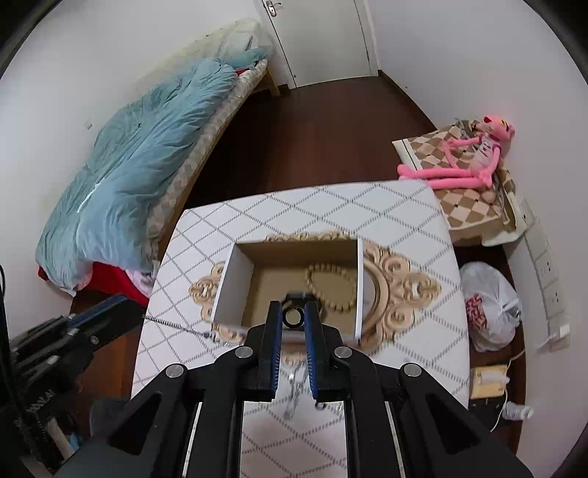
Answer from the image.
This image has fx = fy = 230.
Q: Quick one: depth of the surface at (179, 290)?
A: 15.7 in.
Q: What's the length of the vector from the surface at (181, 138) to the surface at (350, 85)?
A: 70.1 in.
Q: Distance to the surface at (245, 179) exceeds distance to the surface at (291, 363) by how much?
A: 38.7 in.
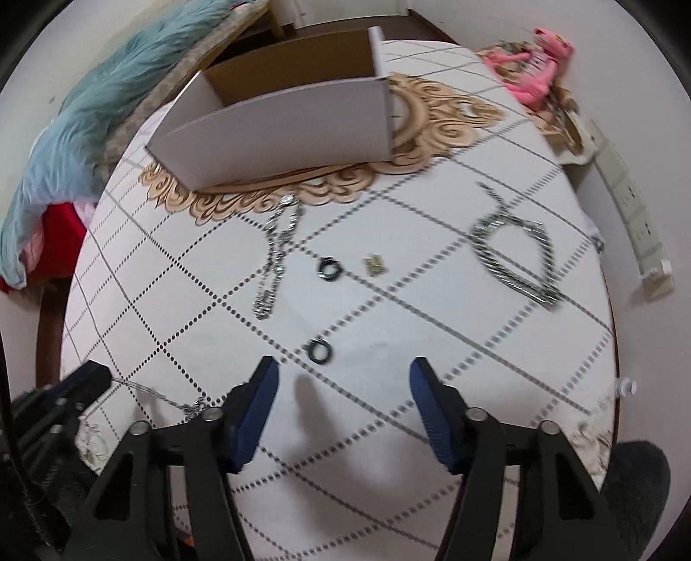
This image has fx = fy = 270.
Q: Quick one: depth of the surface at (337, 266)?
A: 6.1 in.
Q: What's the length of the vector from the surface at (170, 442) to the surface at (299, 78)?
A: 11.5 in.
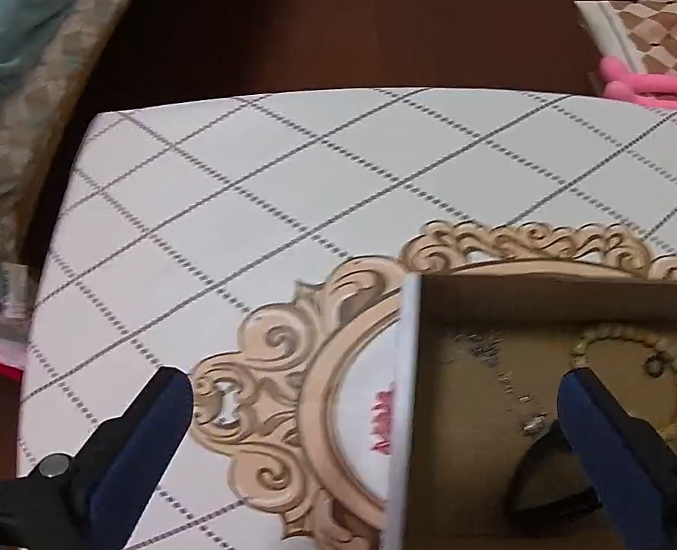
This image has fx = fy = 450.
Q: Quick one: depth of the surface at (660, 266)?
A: 9.0 in.
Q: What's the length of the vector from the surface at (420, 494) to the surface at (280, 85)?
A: 34.6 in.
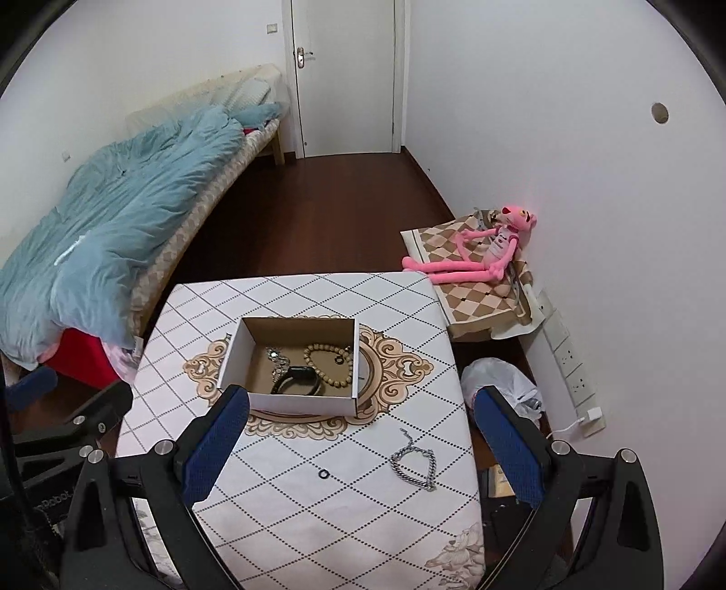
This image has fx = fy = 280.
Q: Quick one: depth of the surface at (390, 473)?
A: 12.4 in.
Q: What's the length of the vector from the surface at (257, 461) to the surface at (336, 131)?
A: 96.5 in.
